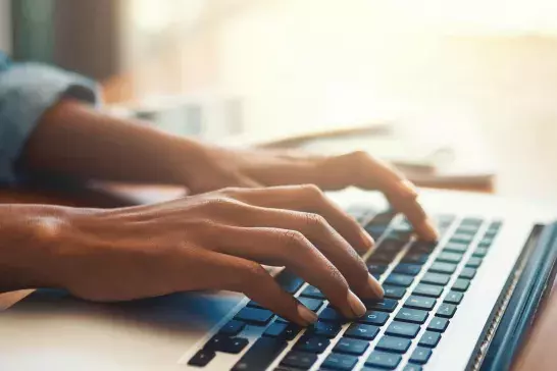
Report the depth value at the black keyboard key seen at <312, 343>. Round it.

53 cm

